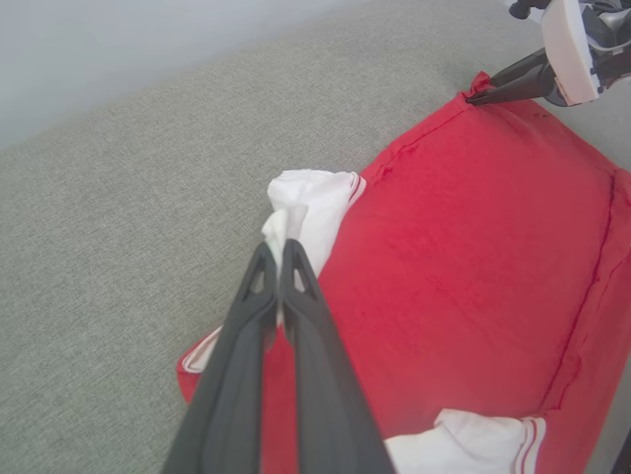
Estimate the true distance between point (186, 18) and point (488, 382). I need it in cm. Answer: 55.5 cm
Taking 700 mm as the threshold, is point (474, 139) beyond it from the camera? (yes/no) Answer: no
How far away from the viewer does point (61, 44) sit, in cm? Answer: 35.4 cm
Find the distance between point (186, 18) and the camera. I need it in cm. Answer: 43.7 cm
